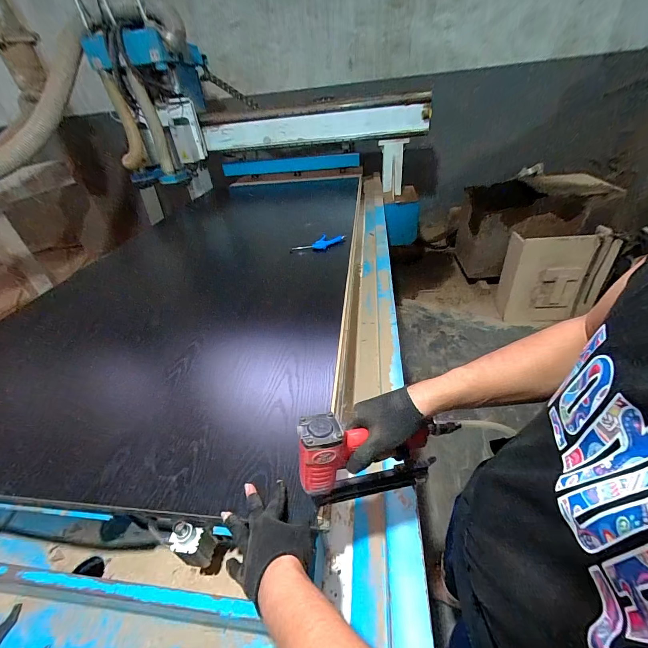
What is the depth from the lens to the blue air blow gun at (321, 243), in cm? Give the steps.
Edge pixels: (290, 251), (345, 236)
Real size across the line of sight ≈ 24.8 cm
Size in pixels = √((345 − 290)² + (251 − 236)²) = 57 px
Focal length ≈ 310 px
Distance from the camera = focal length × real size ÷ size in pixels = 310 × 24.8 ÷ 57 = 134.9 cm
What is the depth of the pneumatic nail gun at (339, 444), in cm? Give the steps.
Edge pixels: (298, 434), (461, 426)
Real size across the line of sight ≈ 25.0 cm
Size in pixels = √((461 − 298)² + (434 − 426)²) = 163 px
Distance from the camera = focal length × real size ÷ size in pixels = 310 × 25.0 ÷ 163 = 47.5 cm
